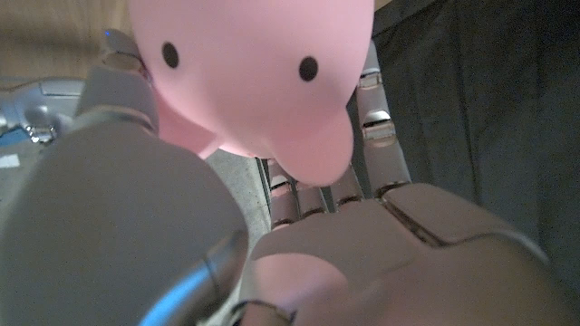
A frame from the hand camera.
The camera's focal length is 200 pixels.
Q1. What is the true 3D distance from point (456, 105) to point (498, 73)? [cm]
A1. 7.9 cm

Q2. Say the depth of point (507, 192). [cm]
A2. 43.7 cm

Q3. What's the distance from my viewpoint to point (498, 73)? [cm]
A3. 40.1 cm

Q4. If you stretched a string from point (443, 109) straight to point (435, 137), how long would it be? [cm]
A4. 6.1 cm

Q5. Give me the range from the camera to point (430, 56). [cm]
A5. 46.2 cm

